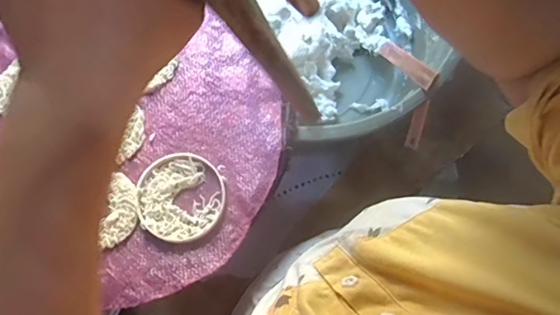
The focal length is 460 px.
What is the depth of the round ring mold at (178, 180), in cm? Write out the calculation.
Edges: (181, 153), (181, 243)
Real span ≈ 8.9 cm
Span in the image = 243 - 153 = 90 px
Depth = focal length · real span / span in the image = 460 · 8.9 / 90 = 45.5 cm
